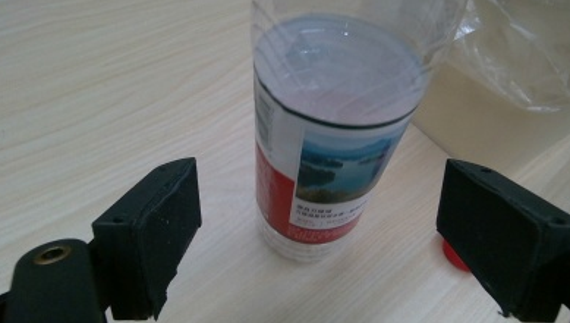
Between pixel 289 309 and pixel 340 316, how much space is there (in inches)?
1.19

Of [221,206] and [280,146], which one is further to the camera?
[221,206]

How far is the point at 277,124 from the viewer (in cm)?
11.3

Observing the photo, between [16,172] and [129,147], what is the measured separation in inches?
2.97

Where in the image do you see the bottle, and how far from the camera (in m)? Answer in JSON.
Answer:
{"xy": [327, 153], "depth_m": 0.112}

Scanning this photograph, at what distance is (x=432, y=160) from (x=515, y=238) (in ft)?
0.633

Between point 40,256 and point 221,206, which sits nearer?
point 40,256

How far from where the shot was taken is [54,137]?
247 mm

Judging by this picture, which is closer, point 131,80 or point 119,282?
point 119,282

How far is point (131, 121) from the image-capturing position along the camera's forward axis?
0.259m

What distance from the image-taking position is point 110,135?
0.250m

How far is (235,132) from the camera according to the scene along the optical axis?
25.7 centimetres

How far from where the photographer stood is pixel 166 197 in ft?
0.254

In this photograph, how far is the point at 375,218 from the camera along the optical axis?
0.720 ft

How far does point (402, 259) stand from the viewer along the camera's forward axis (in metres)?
0.204

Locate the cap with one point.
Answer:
(456, 257)

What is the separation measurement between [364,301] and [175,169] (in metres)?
0.149

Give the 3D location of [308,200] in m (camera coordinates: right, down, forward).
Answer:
(0.010, 0.017, 0.135)

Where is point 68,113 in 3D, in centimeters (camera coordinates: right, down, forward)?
(-17.6, -3.9, 26.1)
